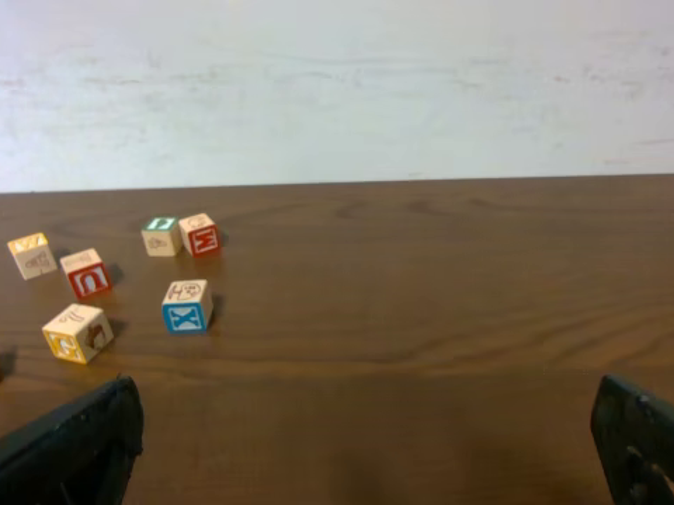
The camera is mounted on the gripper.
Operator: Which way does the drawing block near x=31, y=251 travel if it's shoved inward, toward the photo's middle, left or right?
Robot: right
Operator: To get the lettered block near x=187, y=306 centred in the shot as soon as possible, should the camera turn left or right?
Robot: left
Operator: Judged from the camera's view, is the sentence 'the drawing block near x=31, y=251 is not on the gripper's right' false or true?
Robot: true
